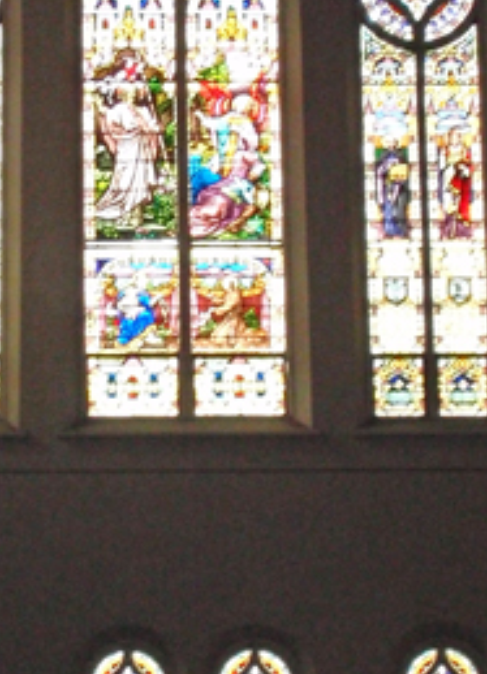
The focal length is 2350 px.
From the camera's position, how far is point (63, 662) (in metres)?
19.3

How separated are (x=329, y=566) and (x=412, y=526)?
0.78 meters

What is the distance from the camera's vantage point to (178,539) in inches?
771

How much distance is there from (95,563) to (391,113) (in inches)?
192

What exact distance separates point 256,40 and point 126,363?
318 cm

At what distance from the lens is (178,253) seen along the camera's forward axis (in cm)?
2057

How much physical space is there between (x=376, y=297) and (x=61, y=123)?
313 cm

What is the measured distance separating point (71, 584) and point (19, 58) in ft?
15.4

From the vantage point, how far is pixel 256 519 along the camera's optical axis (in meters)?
19.7

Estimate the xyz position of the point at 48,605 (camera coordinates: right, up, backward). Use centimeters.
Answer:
(-162, -222, -1936)

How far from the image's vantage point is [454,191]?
68.4ft

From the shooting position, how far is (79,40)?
2082 centimetres

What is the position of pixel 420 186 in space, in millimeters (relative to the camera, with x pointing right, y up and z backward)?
(1556, 1326, -20810)

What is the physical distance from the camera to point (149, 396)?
20214 millimetres

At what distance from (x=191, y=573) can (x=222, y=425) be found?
4.33 feet

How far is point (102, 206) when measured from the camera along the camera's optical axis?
67.5 ft

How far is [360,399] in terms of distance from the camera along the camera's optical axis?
20.1 metres

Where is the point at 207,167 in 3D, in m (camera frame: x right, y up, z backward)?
(-0.32, 1.49, -20.79)
